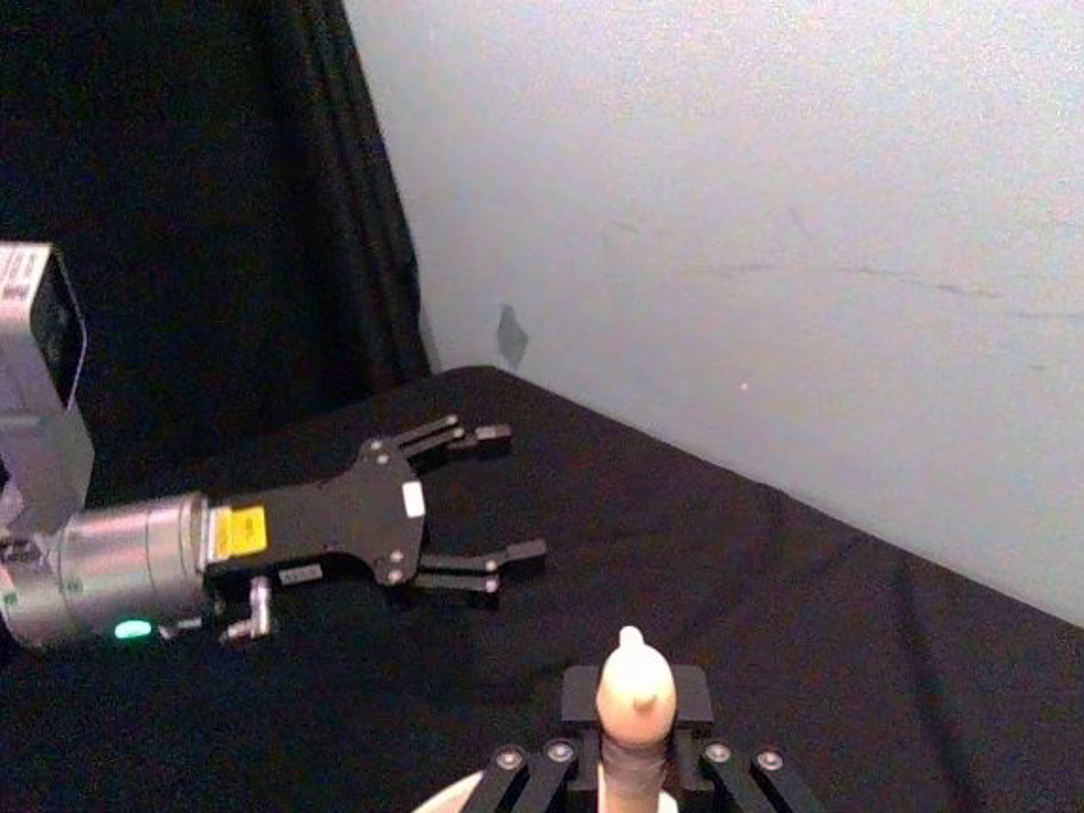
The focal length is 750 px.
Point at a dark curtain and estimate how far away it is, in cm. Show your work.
Pixel: (172, 210)
Edge pixels: (56, 240), (380, 145)
Size in the image = √((380 − 56)² + (240 − 145)²) = 338 px
Real size ≈ 34.7 cm
Depth = focal length × real size / size in the image = 750 × 34.7 / 338 = 77.0 cm
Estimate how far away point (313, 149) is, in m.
0.83
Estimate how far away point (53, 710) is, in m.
0.43
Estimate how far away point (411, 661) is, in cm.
44.3
